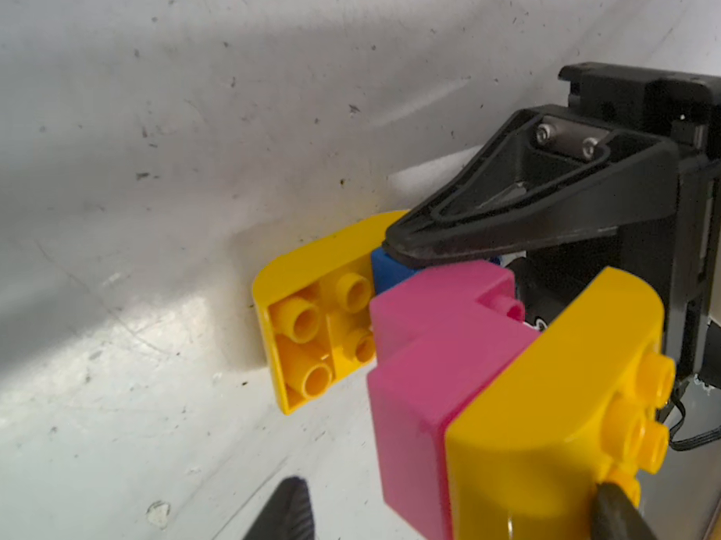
Tell me how far into the scene point (512,214) sits, measured from the camera. Answer: ~5.4 inches
how far away is point (44,37) from point (398,261) Answer: ~3.4 inches
How far away from the viewer does point (197,33) sit? Answer: ~4.8 inches
whats closer to the camera point (416,441) or point (274,400) Answer: point (416,441)
how far apart point (197,33) and point (8,20) Answer: ~1.3 inches
